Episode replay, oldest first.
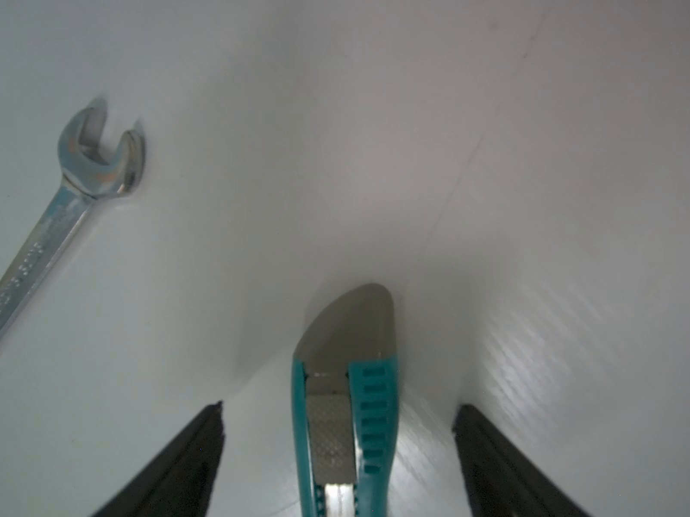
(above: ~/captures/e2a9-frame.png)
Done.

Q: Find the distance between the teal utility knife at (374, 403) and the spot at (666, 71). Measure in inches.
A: 4.7
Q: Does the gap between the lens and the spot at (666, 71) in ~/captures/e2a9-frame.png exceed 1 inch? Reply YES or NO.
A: YES
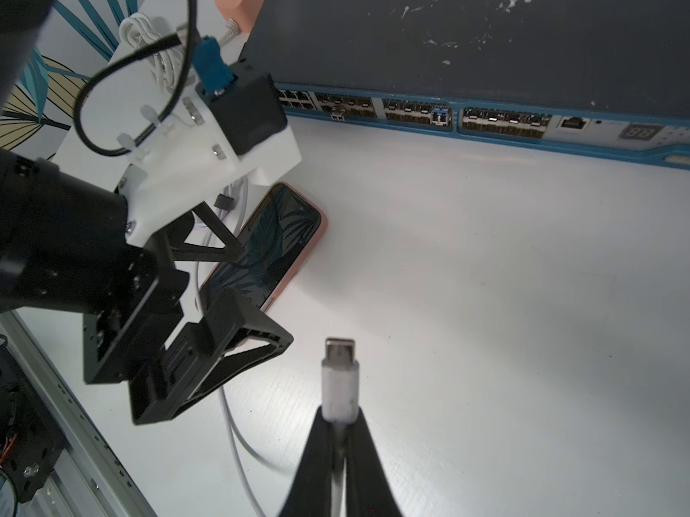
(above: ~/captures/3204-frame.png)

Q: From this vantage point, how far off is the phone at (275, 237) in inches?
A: 10.9
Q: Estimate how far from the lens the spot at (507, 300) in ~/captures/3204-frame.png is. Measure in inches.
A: 8.5
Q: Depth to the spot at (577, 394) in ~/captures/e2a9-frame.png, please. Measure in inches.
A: 3.7
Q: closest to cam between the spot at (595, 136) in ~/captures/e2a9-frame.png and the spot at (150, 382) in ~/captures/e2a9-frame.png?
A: spot at (595, 136) in ~/captures/e2a9-frame.png
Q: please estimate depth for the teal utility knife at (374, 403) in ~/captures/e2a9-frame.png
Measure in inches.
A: 3.5
